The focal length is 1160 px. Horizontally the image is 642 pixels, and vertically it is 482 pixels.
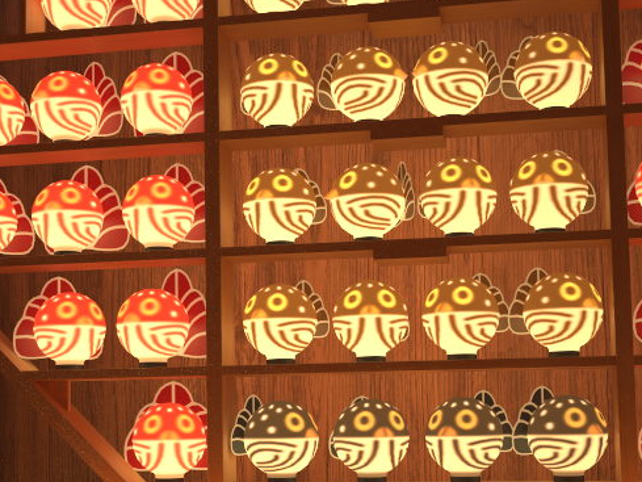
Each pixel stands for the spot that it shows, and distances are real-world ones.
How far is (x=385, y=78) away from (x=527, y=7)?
0.95 ft

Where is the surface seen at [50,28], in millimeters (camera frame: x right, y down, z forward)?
(-688, -539, 2968)

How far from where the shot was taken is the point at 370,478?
2.08 m

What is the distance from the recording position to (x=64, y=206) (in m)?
2.21

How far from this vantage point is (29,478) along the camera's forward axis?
2.80 metres

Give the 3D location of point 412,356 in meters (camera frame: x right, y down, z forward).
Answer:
(0.21, 0.27, 2.69)

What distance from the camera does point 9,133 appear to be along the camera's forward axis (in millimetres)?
2313

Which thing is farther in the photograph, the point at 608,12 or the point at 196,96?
the point at 196,96

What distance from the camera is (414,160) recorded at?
2.76m

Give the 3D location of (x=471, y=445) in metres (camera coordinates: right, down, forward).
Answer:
(0.26, 0.36, 2.02)

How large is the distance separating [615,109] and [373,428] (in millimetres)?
703

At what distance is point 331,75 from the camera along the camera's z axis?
2.25 metres

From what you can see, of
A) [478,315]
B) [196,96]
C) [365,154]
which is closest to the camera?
[478,315]

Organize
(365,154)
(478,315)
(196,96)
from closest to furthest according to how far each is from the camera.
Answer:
(478,315), (196,96), (365,154)

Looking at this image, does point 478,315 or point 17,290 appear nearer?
point 478,315

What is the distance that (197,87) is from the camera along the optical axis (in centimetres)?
232

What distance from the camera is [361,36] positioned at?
2827 millimetres

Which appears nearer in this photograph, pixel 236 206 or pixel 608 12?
pixel 608 12

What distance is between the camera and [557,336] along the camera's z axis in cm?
204

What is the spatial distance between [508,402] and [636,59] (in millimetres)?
849

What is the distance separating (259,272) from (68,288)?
580 mm

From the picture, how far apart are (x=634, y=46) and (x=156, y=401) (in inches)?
44.3

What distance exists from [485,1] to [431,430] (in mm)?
778
